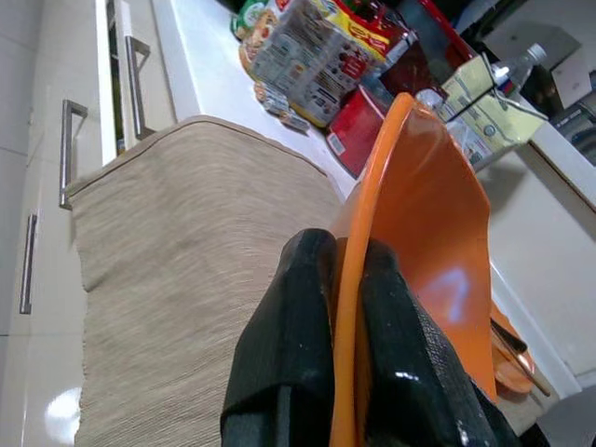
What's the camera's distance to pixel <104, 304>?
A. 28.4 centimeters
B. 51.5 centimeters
A
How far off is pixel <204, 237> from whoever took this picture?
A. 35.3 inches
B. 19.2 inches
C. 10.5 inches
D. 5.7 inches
C
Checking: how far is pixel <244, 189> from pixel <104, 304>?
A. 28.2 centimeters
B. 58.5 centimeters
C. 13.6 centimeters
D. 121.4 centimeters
C
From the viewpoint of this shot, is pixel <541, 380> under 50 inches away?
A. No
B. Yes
B
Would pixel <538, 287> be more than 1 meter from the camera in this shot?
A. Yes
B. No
B
